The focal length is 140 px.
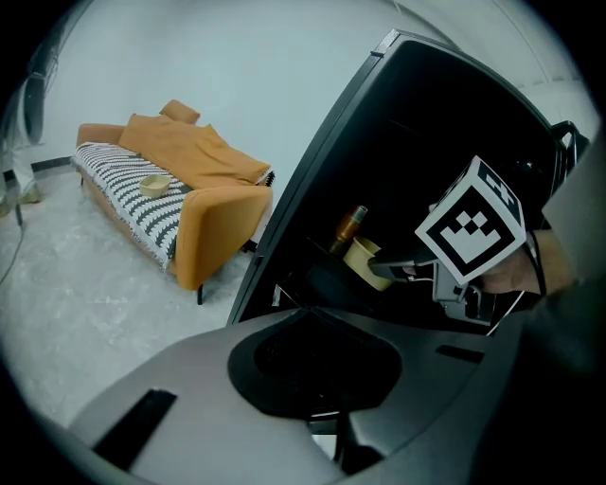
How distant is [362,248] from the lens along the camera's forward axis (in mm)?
234

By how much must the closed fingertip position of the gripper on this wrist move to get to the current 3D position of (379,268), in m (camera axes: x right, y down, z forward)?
(0.102, -0.014, 0.085)

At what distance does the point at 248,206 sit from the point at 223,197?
0.197m

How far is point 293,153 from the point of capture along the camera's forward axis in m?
0.828

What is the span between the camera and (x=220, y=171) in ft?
2.125

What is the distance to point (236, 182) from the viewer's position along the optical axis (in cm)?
68.5

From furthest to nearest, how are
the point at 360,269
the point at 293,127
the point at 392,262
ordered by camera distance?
the point at 293,127
the point at 360,269
the point at 392,262

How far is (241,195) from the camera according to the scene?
0.483m

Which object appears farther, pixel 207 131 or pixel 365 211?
pixel 207 131

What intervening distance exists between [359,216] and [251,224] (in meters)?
0.571

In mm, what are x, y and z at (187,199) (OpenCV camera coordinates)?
(-299, -109, 298)

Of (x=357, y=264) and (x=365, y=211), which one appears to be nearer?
(x=357, y=264)

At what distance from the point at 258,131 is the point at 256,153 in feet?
0.514

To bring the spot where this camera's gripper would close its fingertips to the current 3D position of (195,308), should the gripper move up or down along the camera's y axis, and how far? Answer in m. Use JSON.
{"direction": "down", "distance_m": 0.235}

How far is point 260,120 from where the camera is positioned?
748 millimetres

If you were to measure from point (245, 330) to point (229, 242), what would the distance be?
56.6cm

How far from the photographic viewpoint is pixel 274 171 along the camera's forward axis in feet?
2.826

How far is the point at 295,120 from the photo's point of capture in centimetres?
75.2

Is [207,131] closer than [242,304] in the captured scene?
No

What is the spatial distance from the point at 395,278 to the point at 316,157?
19.1 centimetres

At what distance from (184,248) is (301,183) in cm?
39.6

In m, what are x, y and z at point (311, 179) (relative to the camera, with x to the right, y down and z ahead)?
(0.010, -0.082, 0.178)

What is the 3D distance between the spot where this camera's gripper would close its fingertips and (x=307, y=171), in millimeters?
161

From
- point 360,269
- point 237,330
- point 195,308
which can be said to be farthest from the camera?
point 195,308

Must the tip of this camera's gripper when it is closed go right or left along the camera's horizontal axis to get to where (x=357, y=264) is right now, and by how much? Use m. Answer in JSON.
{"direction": "right", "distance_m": 0.087}

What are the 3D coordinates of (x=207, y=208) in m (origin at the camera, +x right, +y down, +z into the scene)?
(-0.255, -0.087, 0.330)

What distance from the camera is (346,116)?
0.142m
